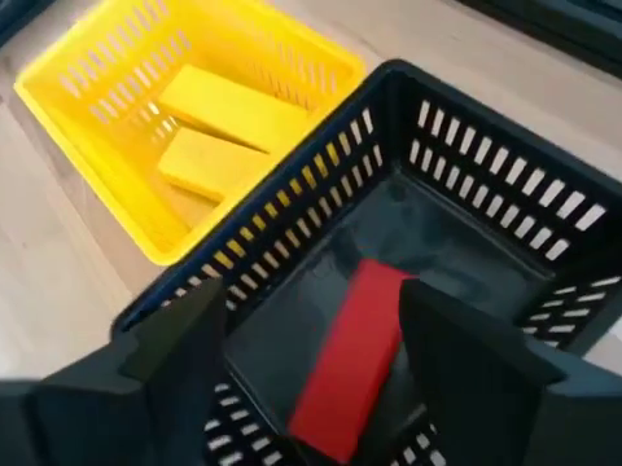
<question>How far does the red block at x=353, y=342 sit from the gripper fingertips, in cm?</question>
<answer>6.4</answer>
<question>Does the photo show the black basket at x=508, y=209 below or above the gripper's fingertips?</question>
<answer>above</answer>
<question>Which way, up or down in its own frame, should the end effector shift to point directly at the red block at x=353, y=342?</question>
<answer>down</answer>
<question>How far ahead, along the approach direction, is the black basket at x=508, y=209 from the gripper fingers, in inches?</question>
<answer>2.5</answer>
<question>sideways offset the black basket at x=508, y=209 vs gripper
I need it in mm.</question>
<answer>right: 84</answer>
